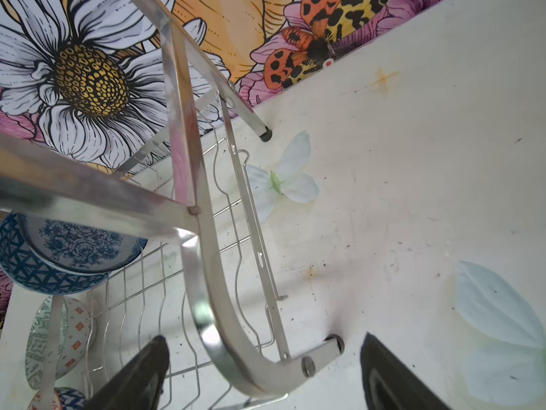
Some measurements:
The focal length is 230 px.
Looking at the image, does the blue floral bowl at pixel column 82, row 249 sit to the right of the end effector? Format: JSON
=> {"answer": false}
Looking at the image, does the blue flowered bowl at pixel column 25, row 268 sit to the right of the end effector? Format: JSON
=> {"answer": false}
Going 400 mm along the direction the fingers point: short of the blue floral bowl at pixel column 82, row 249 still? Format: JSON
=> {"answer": false}
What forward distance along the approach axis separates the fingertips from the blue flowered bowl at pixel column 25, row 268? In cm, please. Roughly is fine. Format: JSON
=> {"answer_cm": 12}
